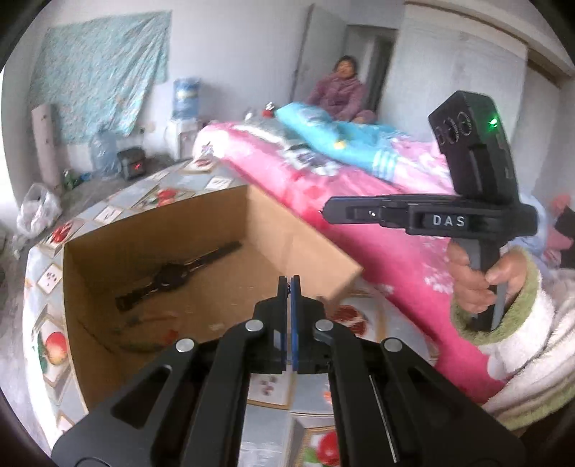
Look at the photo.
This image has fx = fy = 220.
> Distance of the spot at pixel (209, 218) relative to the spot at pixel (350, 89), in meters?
1.904 meters.
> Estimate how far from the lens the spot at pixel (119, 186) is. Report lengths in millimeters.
1306 millimeters.
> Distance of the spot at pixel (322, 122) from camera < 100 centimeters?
Yep.
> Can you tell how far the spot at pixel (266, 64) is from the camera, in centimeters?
192.7 centimeters.
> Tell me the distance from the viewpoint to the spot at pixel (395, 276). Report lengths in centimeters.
39.1 centimeters.
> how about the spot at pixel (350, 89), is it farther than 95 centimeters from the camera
Yep.
